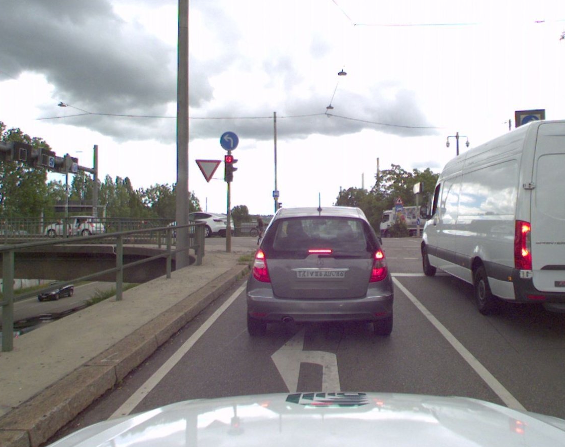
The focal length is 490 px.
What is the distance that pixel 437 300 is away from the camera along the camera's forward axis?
7978mm

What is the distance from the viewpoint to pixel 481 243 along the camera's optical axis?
6928 millimetres

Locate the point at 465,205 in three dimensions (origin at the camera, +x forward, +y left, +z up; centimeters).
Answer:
(785, -304, 30)

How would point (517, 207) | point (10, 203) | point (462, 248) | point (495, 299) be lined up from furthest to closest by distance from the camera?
1. point (10, 203)
2. point (462, 248)
3. point (495, 299)
4. point (517, 207)

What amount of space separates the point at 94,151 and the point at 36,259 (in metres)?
25.9

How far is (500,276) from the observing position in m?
6.20

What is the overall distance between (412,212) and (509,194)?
1669 inches

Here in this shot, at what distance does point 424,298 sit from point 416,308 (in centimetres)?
95

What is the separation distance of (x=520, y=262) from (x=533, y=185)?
91 centimetres

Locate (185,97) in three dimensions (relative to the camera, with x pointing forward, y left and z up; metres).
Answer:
(12.40, 2.37, 3.11)

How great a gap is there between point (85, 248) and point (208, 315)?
12.3 meters

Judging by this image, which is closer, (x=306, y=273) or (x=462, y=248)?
(x=306, y=273)

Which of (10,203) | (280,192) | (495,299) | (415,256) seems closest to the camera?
(495,299)

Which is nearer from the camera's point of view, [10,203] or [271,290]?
[271,290]

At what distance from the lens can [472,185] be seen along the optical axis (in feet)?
25.2

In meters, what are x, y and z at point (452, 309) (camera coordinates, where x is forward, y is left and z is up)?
(7.26, -2.60, -1.28)

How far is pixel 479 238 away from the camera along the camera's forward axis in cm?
704

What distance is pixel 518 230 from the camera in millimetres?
5633

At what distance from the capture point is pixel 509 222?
588cm

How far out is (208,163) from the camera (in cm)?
1590

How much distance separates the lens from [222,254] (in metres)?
15.4

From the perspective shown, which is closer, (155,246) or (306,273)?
(306,273)

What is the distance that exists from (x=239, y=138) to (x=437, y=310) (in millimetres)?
10121
